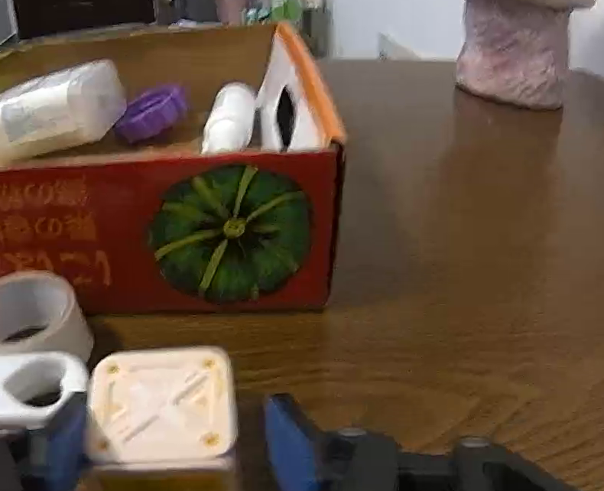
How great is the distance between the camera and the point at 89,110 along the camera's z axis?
1.052ft

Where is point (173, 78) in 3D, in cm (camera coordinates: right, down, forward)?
(-8.7, -11.9, 38.5)

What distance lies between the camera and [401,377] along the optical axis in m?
0.202

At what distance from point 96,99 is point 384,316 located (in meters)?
0.220

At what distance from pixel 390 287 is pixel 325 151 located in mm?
82

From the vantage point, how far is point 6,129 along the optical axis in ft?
1.038

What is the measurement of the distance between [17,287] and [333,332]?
0.404 ft

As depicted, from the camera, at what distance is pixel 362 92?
1.545 ft

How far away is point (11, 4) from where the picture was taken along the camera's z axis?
13.082ft

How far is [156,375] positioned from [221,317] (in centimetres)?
7.4

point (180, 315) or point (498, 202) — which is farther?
point (498, 202)

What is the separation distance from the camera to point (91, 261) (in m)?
0.202

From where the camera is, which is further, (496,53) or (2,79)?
(496,53)

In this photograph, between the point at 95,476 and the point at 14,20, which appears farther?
the point at 14,20

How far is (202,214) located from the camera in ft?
0.642

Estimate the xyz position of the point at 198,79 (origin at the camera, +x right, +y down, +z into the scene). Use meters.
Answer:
(-0.070, -0.119, 0.388)

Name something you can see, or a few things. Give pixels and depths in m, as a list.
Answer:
- cream charger plug [162,430]: 0.136 m
- tape roll [25,317]: 0.199 m
- table [522,331]: 0.224 m
- box [25,240]: 0.194 m

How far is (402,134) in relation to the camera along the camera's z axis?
1.298ft
